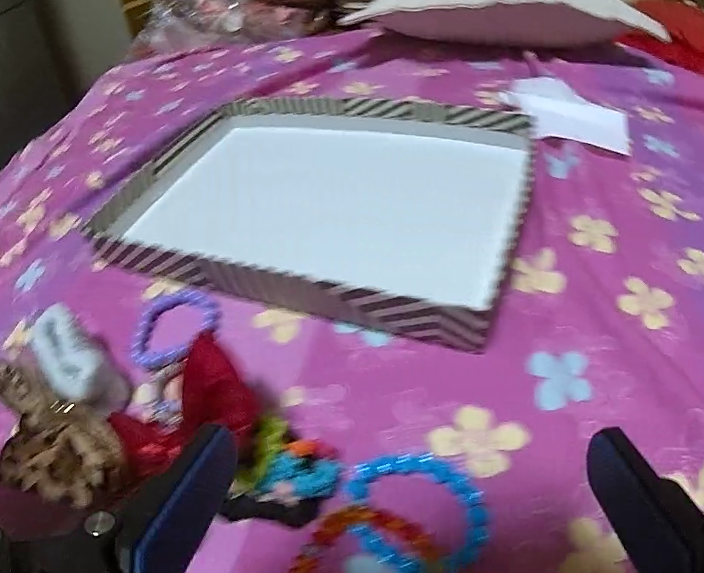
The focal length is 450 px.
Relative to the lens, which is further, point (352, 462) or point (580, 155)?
point (580, 155)

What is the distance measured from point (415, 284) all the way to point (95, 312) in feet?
0.805

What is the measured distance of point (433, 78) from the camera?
20.23 inches

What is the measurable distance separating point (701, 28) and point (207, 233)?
0.798 m

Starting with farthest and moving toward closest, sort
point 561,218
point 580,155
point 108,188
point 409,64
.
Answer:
1. point 409,64
2. point 108,188
3. point 580,155
4. point 561,218

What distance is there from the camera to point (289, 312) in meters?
0.278

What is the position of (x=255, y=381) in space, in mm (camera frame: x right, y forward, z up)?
(-55, 246, -53)

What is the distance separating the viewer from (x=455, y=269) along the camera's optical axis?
0.278 m

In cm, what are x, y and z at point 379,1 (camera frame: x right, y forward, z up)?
(2.5, 50.8, 37.9)

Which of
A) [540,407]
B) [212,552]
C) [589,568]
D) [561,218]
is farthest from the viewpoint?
[561,218]

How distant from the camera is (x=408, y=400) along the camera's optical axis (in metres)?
0.223

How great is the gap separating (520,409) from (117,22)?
68.84 inches

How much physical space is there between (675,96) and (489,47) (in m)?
0.281

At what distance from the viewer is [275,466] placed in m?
0.189

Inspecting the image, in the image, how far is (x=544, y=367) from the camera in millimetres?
218

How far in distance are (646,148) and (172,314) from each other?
0.444 m

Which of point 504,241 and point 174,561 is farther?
point 504,241

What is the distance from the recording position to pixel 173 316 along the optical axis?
29.3 cm

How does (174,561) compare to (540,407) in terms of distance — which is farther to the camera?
(540,407)

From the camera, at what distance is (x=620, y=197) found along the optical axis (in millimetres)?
307

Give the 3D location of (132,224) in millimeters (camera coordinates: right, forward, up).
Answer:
(-205, 379, 58)

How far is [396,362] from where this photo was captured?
240 mm

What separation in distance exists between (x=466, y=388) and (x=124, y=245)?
258mm
